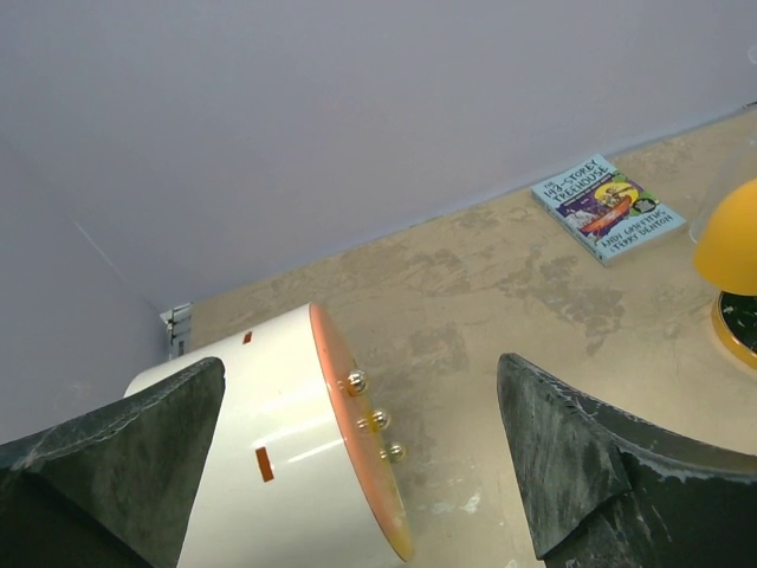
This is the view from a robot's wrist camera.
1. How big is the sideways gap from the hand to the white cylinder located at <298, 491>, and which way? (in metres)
Left: 0.048m
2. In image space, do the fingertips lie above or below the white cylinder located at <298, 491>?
Above
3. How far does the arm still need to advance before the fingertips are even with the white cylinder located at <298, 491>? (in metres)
0.023m
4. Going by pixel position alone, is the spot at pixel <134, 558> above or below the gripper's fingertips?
Below
